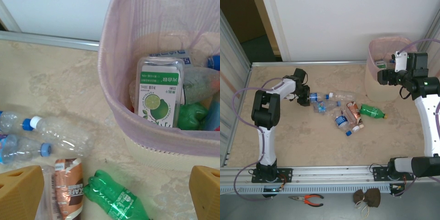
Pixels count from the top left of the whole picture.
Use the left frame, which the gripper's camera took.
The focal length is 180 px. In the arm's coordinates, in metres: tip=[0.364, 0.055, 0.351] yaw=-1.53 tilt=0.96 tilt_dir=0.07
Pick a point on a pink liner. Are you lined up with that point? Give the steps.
Pink liner: pixel (106, 68)
Where the gripper would land, going straight down: (124, 196)
Error right in the picture ≈ -0.011 m
Error up in the picture ≈ 0.103 m
Picture right, in the arm's axes = (cos(yaw), sin(yaw)) = (cos(-1.53), sin(-1.53)) = (0.041, -0.999)
Picture up, in the arm's axes = (-sin(yaw), cos(yaw)) = (0.999, 0.041)
Move = error right × picture right + error up × picture up = -0.011 × (0.041, -0.999) + 0.103 × (0.999, 0.041) = (0.102, 0.015) m
New position = tip + move = (0.364, 0.055) + (0.102, 0.015) = (0.466, 0.070) m
Length of the move = √(0.102² + 0.015²) = 0.103 m
Lined up (within 0.02 m)? 0.103 ≥ 0.02, so no
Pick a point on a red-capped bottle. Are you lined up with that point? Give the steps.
Red-capped bottle: pixel (203, 82)
Where the gripper would land, going straight down: (124, 196)
Error right in the picture ≈ 0.134 m
Error up in the picture ≈ 0.162 m
Picture right, in the arm's axes = (cos(yaw), sin(yaw)) = (cos(-1.53), sin(-1.53)) = (0.041, -0.999)
Picture up, in the arm's axes = (-sin(yaw), cos(yaw)) = (0.999, 0.041)
Move = error right × picture right + error up × picture up = 0.134 × (0.041, -0.999) + 0.162 × (0.999, 0.041) = (0.167, -0.127) m
New position = tip + move = (0.364, 0.055) + (0.167, -0.127) = (0.531, -0.072) m
Length of the move = √(0.167² + (-0.127)²) = 0.210 m
Lined up (within 0.02 m)? 0.210 ≥ 0.02, so no
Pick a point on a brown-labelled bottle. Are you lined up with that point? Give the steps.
Brown-labelled bottle: pixel (68, 185)
Where the gripper would land, going straight down: (124, 196)
Error right in the picture ≈ -0.111 m
Error up in the picture ≈ 0.019 m
Picture right, in the arm's axes = (cos(yaw), sin(yaw)) = (cos(-1.53), sin(-1.53)) = (0.041, -0.999)
Picture up, in the arm's axes = (-sin(yaw), cos(yaw)) = (0.999, 0.041)
Move = error right × picture right + error up × picture up = -0.111 × (0.041, -0.999) + 0.019 × (0.999, 0.041) = (0.014, 0.112) m
New position = tip + move = (0.364, 0.055) + (0.014, 0.112) = (0.378, 0.167) m
Length of the move = √(0.014² + 0.112²) = 0.113 m
Lined up (within 0.02 m)? 0.113 ≥ 0.02, so no
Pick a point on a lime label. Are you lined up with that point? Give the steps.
Lime label: pixel (159, 96)
Where the gripper would land, going straight down: (124, 196)
Error right in the picture ≈ 0.056 m
Error up in the picture ≈ 0.124 m
Picture right, in the arm's axes = (cos(yaw), sin(yaw)) = (cos(-1.53), sin(-1.53)) = (0.041, -0.999)
Picture up, in the arm's axes = (-sin(yaw), cos(yaw)) = (0.999, 0.041)
Move = error right × picture right + error up × picture up = 0.056 × (0.041, -0.999) + 0.124 × (0.999, 0.041) = (0.126, -0.051) m
New position = tip + move = (0.364, 0.055) + (0.126, -0.051) = (0.490, 0.004) m
Length of the move = √(0.126² + (-0.051)²) = 0.136 m
Lined up (within 0.02 m)? 0.136 ≥ 0.02, so no
